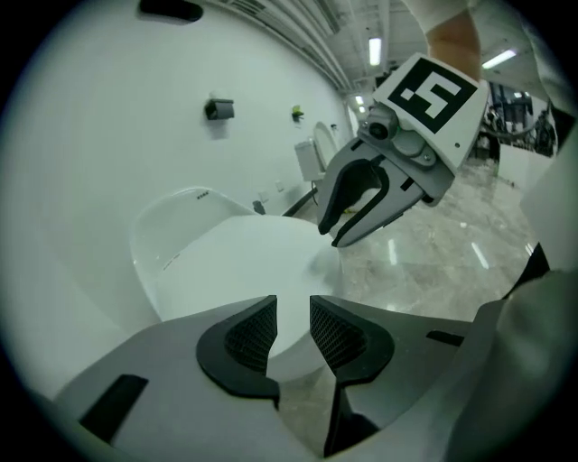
The camera is separated from the surface at (341,133) by 132.7 in.
The camera is separated from the bowl at (172,226) by 14.1 in.
The estimated depth of the surface at (371,243) from the camera is 31.1 in.
Of the two, the surface at (243,207) and the surface at (256,173), the farther is the surface at (256,173).
From the lens, the surface at (284,121) is about 51.3 in away.
